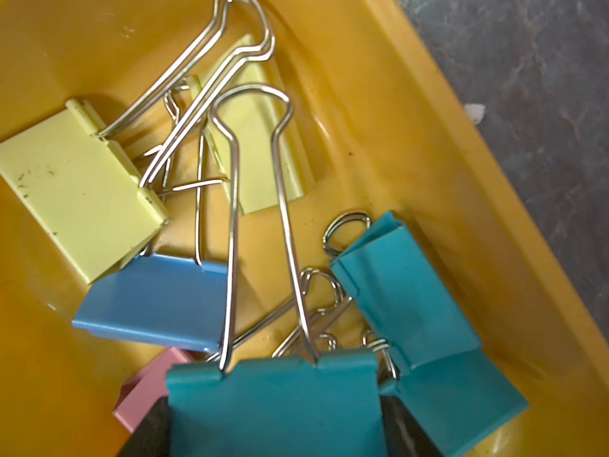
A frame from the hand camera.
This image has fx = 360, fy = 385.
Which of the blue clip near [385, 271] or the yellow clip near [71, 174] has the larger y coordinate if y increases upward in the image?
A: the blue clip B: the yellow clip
B

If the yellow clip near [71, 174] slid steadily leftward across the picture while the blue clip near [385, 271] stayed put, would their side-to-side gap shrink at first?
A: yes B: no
B

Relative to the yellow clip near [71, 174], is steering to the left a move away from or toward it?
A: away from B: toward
B

